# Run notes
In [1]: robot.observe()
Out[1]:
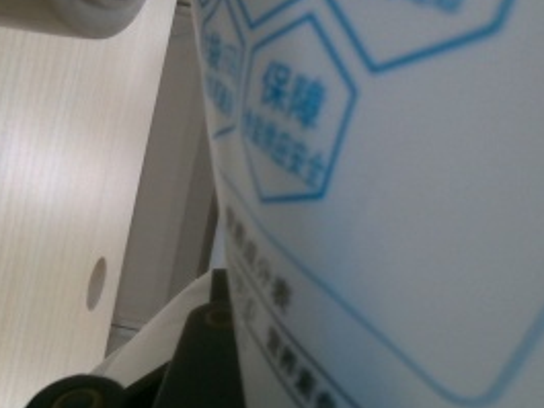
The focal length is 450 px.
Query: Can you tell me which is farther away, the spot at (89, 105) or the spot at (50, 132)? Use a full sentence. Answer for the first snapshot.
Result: From the camera's viewpoint, the farther of the spot at (89, 105) and the spot at (50, 132) is the spot at (89, 105).
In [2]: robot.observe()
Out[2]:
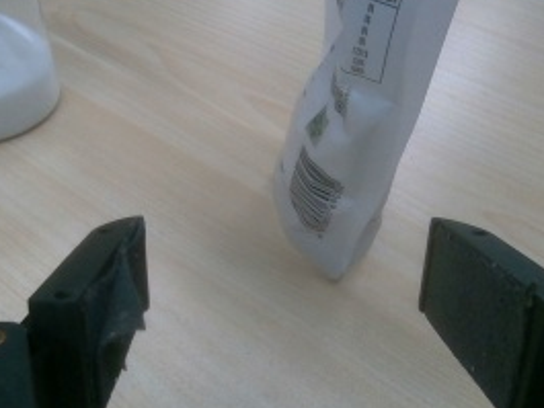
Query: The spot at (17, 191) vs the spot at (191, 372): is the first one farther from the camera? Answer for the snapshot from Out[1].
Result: yep
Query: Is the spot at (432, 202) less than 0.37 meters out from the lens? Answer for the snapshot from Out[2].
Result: yep
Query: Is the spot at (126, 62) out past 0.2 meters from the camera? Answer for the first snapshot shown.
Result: yep
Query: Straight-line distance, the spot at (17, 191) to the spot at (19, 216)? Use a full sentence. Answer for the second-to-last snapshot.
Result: The distance separating the spot at (17, 191) and the spot at (19, 216) is roughly 0.018 meters.
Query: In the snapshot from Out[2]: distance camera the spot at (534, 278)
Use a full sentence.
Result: The photo places the spot at (534, 278) at a depth of 0.076 meters.
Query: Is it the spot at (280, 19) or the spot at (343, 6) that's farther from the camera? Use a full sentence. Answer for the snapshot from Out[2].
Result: As for the spot at (280, 19) and the spot at (343, 6), the farther away is the spot at (280, 19).
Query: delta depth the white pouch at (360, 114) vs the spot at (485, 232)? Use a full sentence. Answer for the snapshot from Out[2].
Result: The range offset of the white pouch at (360, 114) beyond the spot at (485, 232) is 0.049 meters.
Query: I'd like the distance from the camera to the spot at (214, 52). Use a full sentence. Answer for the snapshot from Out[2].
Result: The z-distance from the camera to the spot at (214, 52) is 0.297 meters.
